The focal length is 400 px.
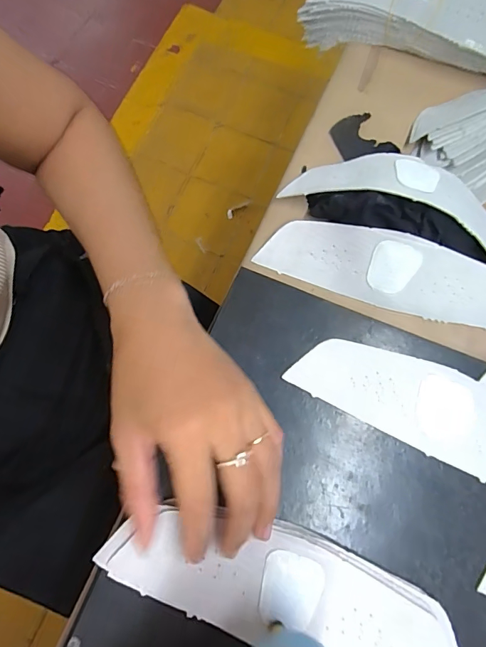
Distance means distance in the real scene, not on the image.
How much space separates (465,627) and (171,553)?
175mm

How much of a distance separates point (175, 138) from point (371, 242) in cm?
106.9

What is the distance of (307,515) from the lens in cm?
26.5

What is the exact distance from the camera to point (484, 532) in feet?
0.868

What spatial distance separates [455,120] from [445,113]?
17mm

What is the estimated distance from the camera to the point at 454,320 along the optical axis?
0.313 m

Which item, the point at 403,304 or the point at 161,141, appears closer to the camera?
the point at 403,304

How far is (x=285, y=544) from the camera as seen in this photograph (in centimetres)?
24.7

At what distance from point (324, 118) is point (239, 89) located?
1.038 metres

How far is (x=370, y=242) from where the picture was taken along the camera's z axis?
29.7 centimetres

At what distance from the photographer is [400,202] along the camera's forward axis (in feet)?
0.954

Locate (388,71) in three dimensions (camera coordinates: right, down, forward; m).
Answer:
(0.138, -0.241, 0.370)

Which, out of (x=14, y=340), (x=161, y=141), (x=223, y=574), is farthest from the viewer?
(x=161, y=141)

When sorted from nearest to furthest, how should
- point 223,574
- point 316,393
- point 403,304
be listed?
point 223,574 → point 316,393 → point 403,304

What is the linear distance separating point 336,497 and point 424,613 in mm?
72

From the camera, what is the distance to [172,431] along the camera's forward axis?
0.203 meters

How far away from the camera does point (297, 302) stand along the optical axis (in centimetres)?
29.3

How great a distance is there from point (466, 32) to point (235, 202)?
86.9cm

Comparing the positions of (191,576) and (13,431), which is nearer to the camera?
(191,576)

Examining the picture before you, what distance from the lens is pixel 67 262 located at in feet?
1.331

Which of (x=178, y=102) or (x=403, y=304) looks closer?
(x=403, y=304)

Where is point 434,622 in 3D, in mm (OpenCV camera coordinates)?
(107, 165, 243)

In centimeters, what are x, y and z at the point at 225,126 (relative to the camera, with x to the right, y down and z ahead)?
(-5.3, -60.5, 118.6)
